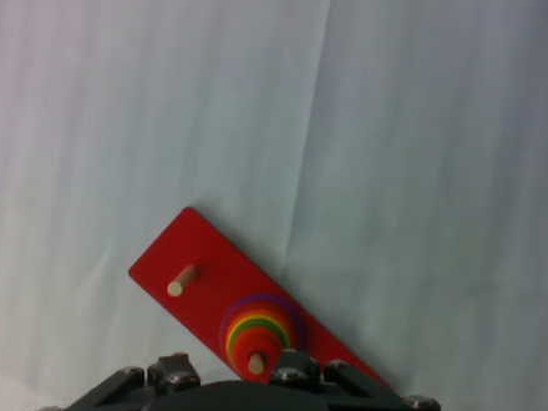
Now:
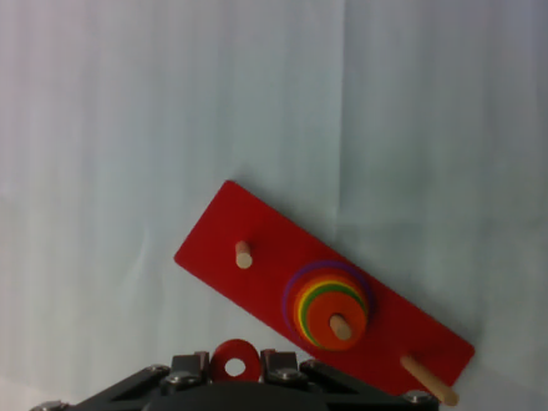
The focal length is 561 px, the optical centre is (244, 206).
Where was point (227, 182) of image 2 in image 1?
[186, 208]
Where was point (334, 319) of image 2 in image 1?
[254, 354]
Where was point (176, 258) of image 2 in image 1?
[130, 272]
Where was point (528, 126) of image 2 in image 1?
[478, 194]
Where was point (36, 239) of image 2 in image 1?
[9, 236]
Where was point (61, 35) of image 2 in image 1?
[53, 54]
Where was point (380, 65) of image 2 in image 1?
[344, 118]
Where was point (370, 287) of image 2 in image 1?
[305, 324]
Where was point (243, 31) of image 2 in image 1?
[220, 71]
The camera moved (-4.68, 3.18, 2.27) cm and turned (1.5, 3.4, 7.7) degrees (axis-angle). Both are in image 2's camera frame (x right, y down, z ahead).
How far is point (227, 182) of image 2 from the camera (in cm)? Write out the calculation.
In image 1: (186, 208)
Lens distortion: small
With the camera's turn undone = (186, 208) rotated by (-1.5, -3.4, -7.7) degrees = (154, 233)
Disparity in x = 154 - 227 = -73 px
Pixels from centre = 154 - 244 = -90 px
Depth = (focal length * move right - pixels from centre * move ahead) / disparity = (561 * (-4.68) - (-90) * 2.27) / (-73) = (-2625.48 - (-204.3)) / (-73) = -2421.18 / (-73) = 33.2 cm
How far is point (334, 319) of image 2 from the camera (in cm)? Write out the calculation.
In image 1: (254, 354)
Lens distortion: small
With the camera's turn undone = (254, 354) rotated by (-1.5, -3.4, -7.7) degrees = (242, 369)
Disparity in x = 242 - 334 = -92 px
Pixels from centre = 242 - 244 = -2 px
Depth = (focal length * move right - pixels from centre * move ahead) / disparity = (561 * (-4.68) - (-2) * 2.27) / (-92) = (-2625.48 - (-4.54)) / (-92) = -2620.94 / (-92) = 28.5 cm
